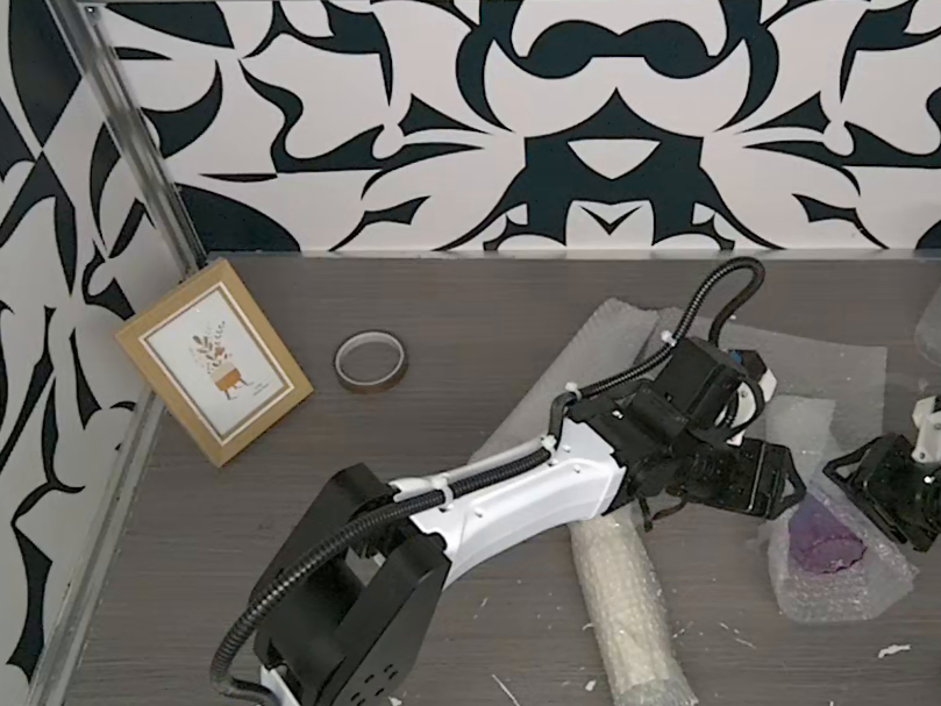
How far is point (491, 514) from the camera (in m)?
0.546
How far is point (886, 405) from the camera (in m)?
1.052
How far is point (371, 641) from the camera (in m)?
0.487
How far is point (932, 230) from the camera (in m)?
1.241
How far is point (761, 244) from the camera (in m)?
1.270
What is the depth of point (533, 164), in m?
1.148
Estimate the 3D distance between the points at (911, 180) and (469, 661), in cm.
83.5
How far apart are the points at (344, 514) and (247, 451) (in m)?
0.557
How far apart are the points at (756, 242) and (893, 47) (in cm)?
32.7
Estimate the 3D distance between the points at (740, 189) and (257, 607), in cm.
91.1
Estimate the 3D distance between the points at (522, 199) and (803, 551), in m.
0.598
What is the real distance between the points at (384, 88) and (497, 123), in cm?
14.3
